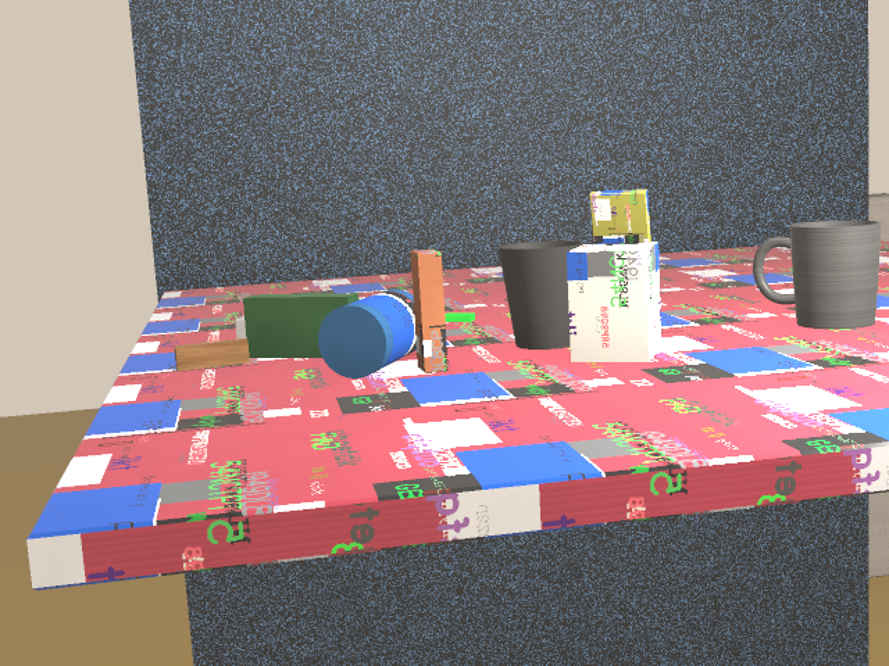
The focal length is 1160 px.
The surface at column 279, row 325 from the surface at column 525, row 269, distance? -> 23.2 centimeters
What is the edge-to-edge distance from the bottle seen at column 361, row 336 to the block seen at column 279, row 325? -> 1.0 centimeters
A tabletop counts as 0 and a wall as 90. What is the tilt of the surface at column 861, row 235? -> 89 deg
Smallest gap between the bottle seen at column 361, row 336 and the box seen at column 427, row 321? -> 0.8 centimeters
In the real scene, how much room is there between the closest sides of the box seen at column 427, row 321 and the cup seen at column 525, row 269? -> 8.3 centimeters
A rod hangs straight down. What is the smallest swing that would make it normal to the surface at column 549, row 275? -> 83 deg
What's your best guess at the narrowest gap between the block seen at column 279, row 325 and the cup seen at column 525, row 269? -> 13.2 centimeters
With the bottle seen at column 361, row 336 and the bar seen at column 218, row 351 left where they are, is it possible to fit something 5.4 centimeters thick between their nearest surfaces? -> yes
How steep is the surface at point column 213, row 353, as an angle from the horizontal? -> 90 deg
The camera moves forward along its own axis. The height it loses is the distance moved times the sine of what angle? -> 9 deg
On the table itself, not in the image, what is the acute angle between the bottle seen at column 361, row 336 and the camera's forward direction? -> 19 deg
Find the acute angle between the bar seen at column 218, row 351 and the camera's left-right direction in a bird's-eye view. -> 21 deg
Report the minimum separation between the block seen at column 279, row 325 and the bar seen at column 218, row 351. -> 1.4 centimeters
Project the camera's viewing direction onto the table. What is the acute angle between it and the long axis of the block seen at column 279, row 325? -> 70 deg
